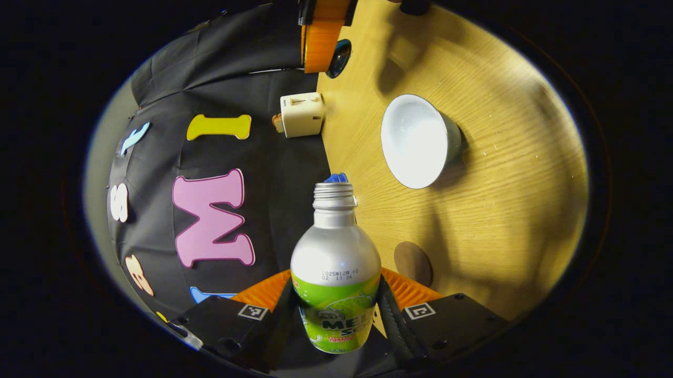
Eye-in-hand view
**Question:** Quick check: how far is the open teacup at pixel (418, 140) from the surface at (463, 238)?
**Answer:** Approximately 10.5 cm

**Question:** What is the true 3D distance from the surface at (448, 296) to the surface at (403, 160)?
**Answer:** Approximately 11.8 cm

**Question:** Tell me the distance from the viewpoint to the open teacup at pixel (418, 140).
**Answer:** Approximately 11.5 cm

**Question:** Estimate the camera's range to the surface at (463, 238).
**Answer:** Approximately 11.3 cm

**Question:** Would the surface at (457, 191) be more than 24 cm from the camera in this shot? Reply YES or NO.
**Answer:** NO

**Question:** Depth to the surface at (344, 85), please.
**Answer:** Approximately 33.2 cm

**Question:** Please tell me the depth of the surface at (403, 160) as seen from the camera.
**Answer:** Approximately 12.8 cm

